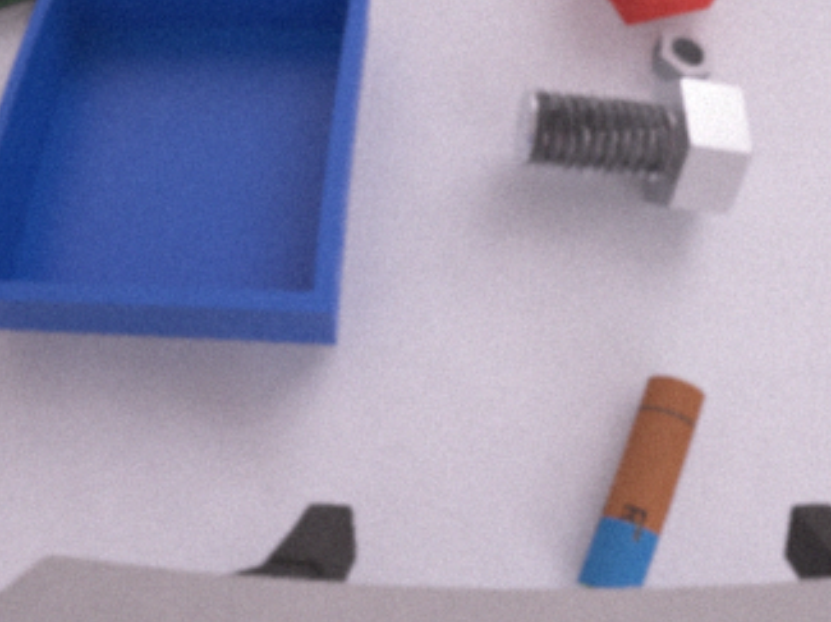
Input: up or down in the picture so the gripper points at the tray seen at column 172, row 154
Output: up
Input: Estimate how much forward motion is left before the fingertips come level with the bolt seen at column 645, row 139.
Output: 43 mm
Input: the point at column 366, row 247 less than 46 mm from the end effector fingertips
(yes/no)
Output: no
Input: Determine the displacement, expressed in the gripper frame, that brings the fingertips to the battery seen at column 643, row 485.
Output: right 15 mm, then up 4 mm, then forward 16 mm
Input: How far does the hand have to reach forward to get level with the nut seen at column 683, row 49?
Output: 85 mm
